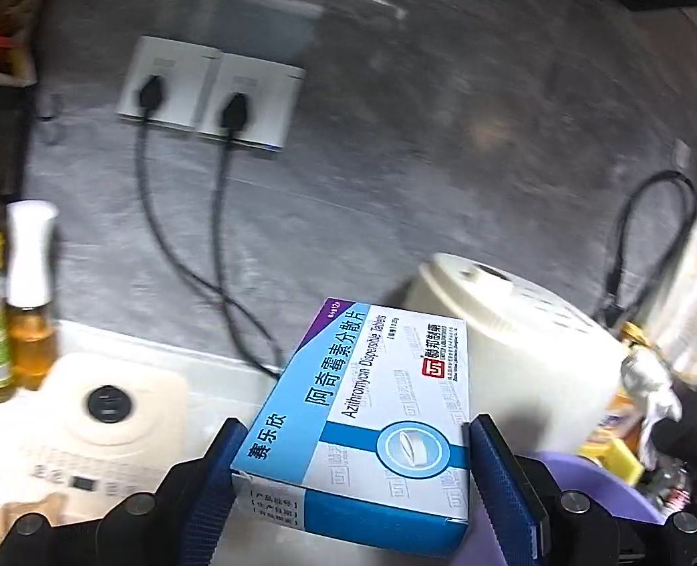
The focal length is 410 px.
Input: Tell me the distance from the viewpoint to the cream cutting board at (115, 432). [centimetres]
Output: 33 cm.
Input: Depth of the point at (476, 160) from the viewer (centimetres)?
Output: 44 cm.
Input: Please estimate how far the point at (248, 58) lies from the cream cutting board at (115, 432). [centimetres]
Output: 39 cm.
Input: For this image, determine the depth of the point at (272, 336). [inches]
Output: 19 in.
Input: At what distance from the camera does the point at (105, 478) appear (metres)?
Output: 0.28 m.
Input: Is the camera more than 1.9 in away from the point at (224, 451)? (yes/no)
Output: Yes.
